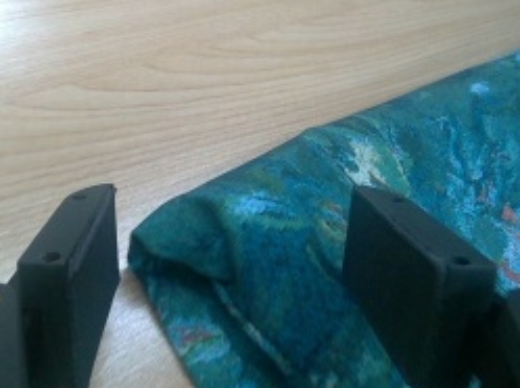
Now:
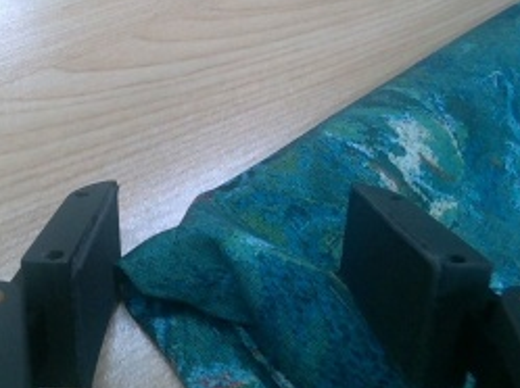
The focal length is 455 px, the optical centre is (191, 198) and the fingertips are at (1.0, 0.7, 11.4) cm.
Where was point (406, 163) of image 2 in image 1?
[358, 178]
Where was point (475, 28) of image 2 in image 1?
[432, 83]
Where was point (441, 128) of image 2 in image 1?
[391, 155]
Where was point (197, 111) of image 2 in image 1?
[192, 134]
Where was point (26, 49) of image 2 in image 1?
[50, 65]
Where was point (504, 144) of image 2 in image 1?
[446, 176]
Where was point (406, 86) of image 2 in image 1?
[370, 116]
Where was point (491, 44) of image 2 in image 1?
[443, 95]
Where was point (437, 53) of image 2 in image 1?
[399, 97]
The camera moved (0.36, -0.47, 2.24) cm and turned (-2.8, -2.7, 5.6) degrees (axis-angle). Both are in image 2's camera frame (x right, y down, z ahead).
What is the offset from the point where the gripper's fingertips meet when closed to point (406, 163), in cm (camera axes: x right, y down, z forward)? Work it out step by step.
Match in image 1: (358, 178)
Lens distortion: small
Without the rotation = (358, 178) rotated by (2.8, 2.7, -5.6) degrees = (380, 137)
Shift in x = 380 - 406 = -26 px
Pixels from centre = 380 - 191 = 189 px
Depth = (focal length * move right - pixels from centre * move ahead) / shift = (455 * 0.36 - 189 * 2.24) / (-26) = (163.8 - 423.36) / (-26) = -259.56 / (-26) = 10.0 cm
Right of the camera = (x - centre x) * depth / focal length = (406 - 191) * 10.0 / 455 = 4.7 cm
Down from the camera = (y - centre y) * depth / focal length = (163 - 198) * 10.0 / 455 = -0.8 cm
From the fingertips = (right, down, depth) - fingertips = (4.7, -0.8, 10.0) - (1.0, 0.7, 11.4) = (3.7, -1.5, -1.4) cm
Would closing now pinch that exact spot? no
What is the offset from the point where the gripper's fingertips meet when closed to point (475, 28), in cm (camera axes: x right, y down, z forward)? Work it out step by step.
Match in image 1: (432, 83)
Lens distortion: small
Without the rotation = (432, 83) rotated by (2.8, 2.7, -5.6) degrees = (450, 30)
Shift in x = 450 - 475 = -25 px
Pixels from centre = 450 - 191 = 259 px
Depth = (focal length * move right - pixels from centre * move ahead) / shift = (455 * 0.36 - 259 * 2.24) / (-25) = (163.8 - 580.16) / (-25) = -416.36 / (-25) = 16.7 cm
Right of the camera ~ 10.6 cm
Down from the camera ~ -6.3 cm
From the fingertips = (right, down, depth) - fingertips = (10.6, -6.3, 16.7) - (1.0, 0.7, 11.4) = (9.6, -7.0, 5.3) cm
Would closing now pinch that exact spot? no
